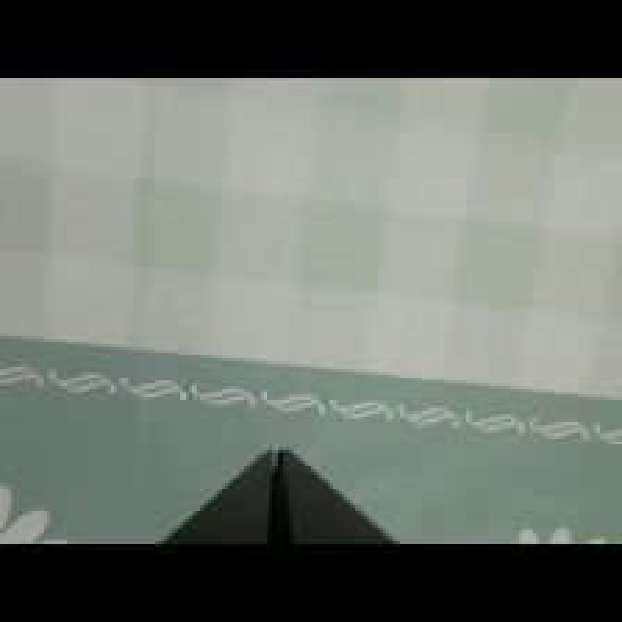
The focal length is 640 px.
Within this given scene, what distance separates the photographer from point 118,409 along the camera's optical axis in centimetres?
33.0

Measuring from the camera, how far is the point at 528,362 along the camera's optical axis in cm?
33.8

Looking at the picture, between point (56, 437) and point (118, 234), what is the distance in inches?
4.32

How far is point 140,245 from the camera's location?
315mm

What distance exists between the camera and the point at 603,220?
12.82 inches

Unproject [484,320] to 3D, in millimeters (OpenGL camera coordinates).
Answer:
(112, 13, -332)

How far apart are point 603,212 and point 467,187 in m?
0.072

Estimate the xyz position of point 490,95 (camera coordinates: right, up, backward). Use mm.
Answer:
(107, 121, -310)

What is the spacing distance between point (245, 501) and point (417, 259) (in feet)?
0.678

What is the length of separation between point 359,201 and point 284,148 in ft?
0.148

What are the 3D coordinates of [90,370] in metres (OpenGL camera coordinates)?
(-0.092, -0.013, -0.325)

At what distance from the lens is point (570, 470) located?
350 mm

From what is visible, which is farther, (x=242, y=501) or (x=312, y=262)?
(x=312, y=262)

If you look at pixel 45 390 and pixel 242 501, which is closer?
pixel 242 501

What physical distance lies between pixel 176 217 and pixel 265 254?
47mm

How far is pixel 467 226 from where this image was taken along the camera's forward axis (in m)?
0.322

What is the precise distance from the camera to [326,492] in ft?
0.520

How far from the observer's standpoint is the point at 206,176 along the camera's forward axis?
31.0 cm

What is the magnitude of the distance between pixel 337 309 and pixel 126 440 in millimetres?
129

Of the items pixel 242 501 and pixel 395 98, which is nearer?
pixel 242 501

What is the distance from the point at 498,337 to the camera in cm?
33.4
